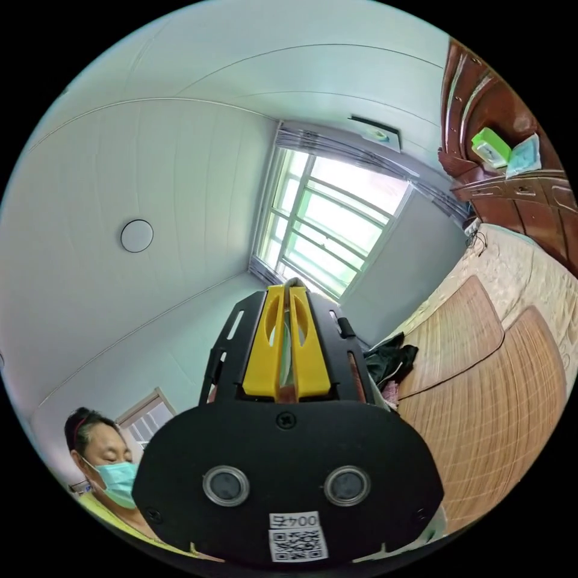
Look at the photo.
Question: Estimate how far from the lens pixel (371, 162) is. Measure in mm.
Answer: 1973 mm

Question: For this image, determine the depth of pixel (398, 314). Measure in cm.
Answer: 286.9 cm

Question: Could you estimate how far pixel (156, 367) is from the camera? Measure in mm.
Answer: 2686 mm

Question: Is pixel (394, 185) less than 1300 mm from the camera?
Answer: No

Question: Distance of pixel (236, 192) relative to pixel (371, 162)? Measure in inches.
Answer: 100.6 in

